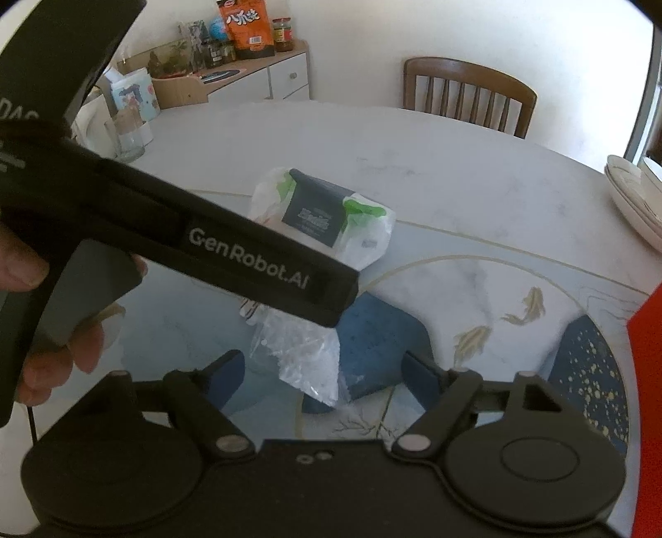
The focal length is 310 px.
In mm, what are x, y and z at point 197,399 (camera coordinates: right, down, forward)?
(-35, 32, 75)

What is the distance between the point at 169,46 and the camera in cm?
59.6

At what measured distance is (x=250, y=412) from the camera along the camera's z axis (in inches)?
6.33

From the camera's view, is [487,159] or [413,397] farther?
[487,159]

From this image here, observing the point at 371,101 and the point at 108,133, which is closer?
the point at 108,133

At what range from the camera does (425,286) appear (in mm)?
213

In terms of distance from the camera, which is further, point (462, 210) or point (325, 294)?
point (462, 210)

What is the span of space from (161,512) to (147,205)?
2.65 inches

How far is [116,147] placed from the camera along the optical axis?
15.40 inches

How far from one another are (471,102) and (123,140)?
39.78 inches

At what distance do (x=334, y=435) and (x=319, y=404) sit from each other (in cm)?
2.1

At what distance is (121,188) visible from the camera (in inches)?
2.47

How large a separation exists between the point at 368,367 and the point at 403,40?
1.071m

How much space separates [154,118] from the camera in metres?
0.538

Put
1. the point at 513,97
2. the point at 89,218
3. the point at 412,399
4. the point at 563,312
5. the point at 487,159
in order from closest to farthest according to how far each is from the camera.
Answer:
the point at 89,218 → the point at 412,399 → the point at 563,312 → the point at 487,159 → the point at 513,97

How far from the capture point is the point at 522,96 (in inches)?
26.65

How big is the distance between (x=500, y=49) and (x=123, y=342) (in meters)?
1.177

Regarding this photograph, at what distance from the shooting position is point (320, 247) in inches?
7.96

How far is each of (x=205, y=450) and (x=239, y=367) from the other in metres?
0.076

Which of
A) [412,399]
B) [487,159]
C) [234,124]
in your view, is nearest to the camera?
[412,399]

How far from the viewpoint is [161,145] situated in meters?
0.421

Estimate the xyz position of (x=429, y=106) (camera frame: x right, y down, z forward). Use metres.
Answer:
(0.358, -0.607, 0.895)

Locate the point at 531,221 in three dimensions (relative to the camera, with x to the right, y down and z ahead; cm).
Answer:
(20.9, -6.2, 25.8)
